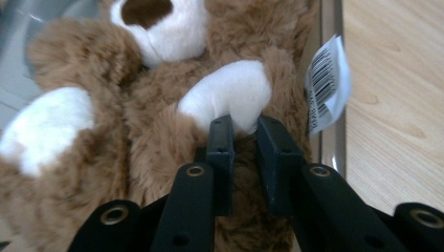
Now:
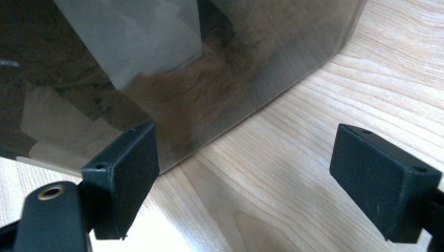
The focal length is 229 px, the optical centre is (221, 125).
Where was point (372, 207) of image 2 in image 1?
on the gripper
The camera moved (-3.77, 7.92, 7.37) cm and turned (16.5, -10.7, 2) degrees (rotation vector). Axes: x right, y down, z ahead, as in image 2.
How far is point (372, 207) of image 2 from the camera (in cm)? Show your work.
Same point in image 1: it moves with the camera, so can't triangulate
Depth by eye ≈ 7.3 cm
